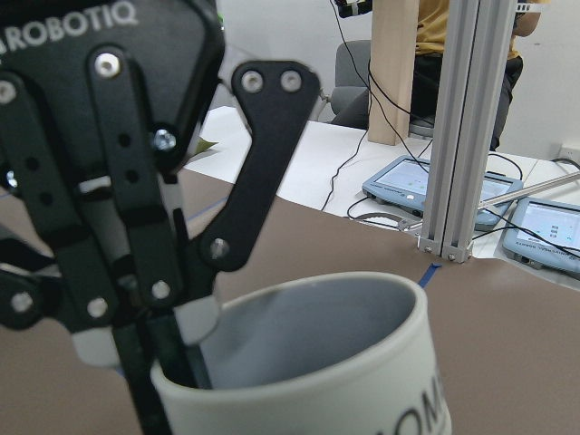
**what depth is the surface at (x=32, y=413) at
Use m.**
about 0.404m

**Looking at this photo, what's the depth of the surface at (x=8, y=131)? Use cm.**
about 11.8cm

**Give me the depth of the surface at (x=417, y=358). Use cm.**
about 11.5cm

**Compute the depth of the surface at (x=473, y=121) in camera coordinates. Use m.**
about 0.481m

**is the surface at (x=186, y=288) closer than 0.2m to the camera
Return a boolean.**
true

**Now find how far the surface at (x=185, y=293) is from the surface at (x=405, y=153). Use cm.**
about 115.8cm

